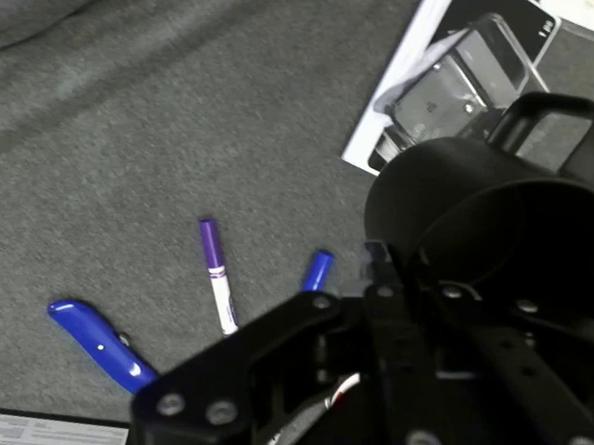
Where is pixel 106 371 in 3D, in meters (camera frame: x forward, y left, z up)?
(0.436, 0.180, -0.141)

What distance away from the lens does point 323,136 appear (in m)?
0.41

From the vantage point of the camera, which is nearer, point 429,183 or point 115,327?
point 429,183

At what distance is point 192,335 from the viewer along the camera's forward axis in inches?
17.71

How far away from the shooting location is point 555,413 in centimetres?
7.3

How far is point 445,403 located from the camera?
7.7 centimetres

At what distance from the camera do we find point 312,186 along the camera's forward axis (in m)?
0.42

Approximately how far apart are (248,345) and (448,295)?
58 mm

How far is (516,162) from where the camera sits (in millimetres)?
150

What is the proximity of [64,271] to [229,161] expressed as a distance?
17.8cm

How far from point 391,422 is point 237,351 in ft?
0.13

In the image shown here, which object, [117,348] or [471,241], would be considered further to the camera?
[117,348]

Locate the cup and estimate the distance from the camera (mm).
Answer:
(505,216), 217 mm

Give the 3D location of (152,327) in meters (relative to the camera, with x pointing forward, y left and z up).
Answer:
(0.441, 0.138, -0.101)

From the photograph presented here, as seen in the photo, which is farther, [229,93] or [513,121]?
[229,93]

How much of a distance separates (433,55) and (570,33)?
0.15m

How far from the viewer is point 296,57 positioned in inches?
15.32

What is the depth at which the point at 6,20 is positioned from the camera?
1.083ft
